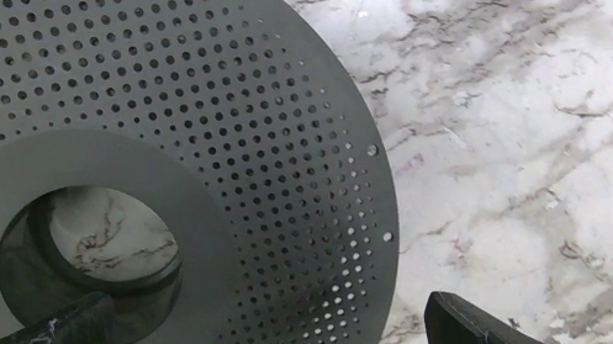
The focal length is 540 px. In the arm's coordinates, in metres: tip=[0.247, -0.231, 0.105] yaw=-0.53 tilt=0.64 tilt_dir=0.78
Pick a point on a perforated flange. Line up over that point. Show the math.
Perforated flange: pixel (4, 69)
Spot straight below the gripper: (260, 275)
Offset right in the image ≈ -0.068 m
Offset up in the image ≈ 0.063 m
Image right, in the arm's axes = (cos(yaw), sin(yaw)) = (cos(-0.53), sin(-0.53)) = (0.863, -0.506)
Image up, in the arm's axes = (-sin(yaw), cos(yaw)) = (0.506, 0.863)
Move = offset right × image right + offset up × image up = -0.068 × (0.863, -0.506) + 0.063 × (0.506, 0.863) = (-0.027, 0.089) m
New position = tip + move = (0.247, -0.231) + (-0.027, 0.089) = (0.220, -0.142) m
Distance to move = √((-0.027)² + 0.089²) = 0.093 m
Lined up to begin with (within 0.02 m)? 0.093 ≥ 0.02, so no
